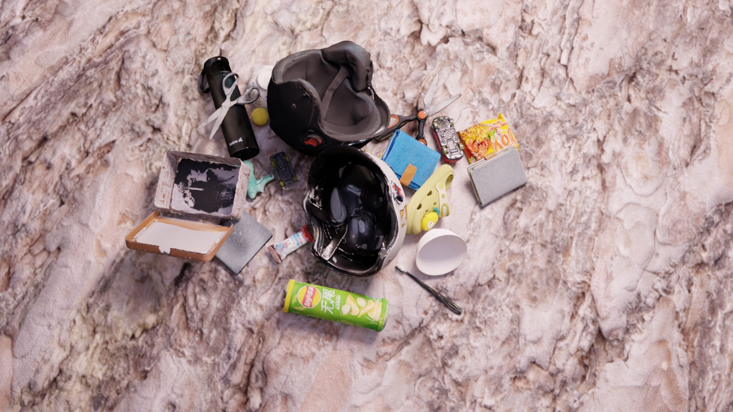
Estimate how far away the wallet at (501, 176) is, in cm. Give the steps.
Edge pixels: (473, 187), (522, 164)
True span parallel to the image plane ≈ 12.7 cm
Span in the image = √((522 - 473)² + (187 - 164)²) = 54 px
Focal length ≈ 530 px
Distance = focal length × true span / span in the image = 530 × 12.7 / 54 = 124.6 cm
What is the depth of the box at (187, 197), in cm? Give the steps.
Edge pixels: (127, 247), (249, 168)
True span parallel to the image plane ≈ 30.6 cm
Span in the image = √((249 - 127)² + (247 - 168)²) = 145 px
Distance = focal length × true span / span in the image = 530 × 30.6 / 145 = 111.8 cm
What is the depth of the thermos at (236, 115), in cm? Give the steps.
Edge pixels: (208, 60), (252, 157)
True span parallel to the image plane ≈ 24.9 cm
Span in the image = √((252 - 208)² + (157 - 60)²) = 107 px
Distance = focal length × true span / span in the image = 530 × 24.9 / 107 = 123.3 cm
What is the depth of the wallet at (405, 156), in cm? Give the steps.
Edge pixels: (386, 147), (431, 174)
True span parallel to the image plane ≈ 11.8 cm
Span in the image = √((431 - 386)² + (174 - 147)²) = 52 px
Distance = focal length × true span / span in the image = 530 × 11.8 / 52 = 120.3 cm
